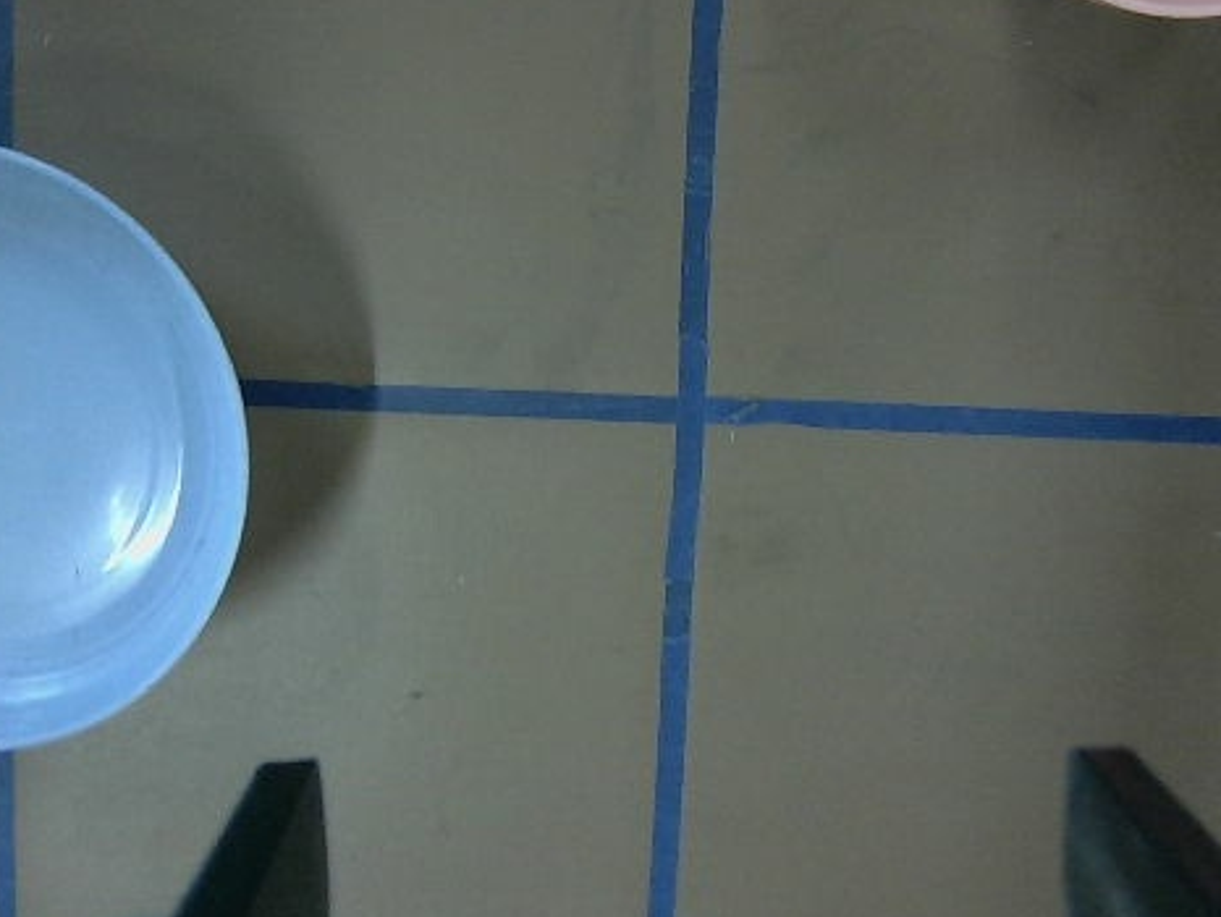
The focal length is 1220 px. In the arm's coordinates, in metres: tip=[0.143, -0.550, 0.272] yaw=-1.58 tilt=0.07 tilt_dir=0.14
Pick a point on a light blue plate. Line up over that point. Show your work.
Light blue plate: pixel (1, 446)
Where the gripper would land: (642, 472)
Offset right in the picture: about -0.226 m
Offset up in the picture: about 0.015 m
Picture right, in the arm's axes = (cos(yaw), sin(yaw)) = (cos(-1.58), sin(-1.58)) = (-0.009, -1.000)
Picture up, in the arm's axes = (-sin(yaw), cos(yaw)) = (1.000, -0.009)
Move = offset right * picture right + offset up * picture up = -0.226 * (-0.009, -1.000) + 0.015 * (1.000, -0.009) = (0.017, 0.226) m
Target = tip + move = (0.143, -0.550) + (0.017, 0.226) = (0.160, -0.324) m
Length of the move = sqrt(0.017^2 + 0.226^2) = 0.227 m
Lined up already (within 0.02 m)? 0.227 >= 0.02, so no
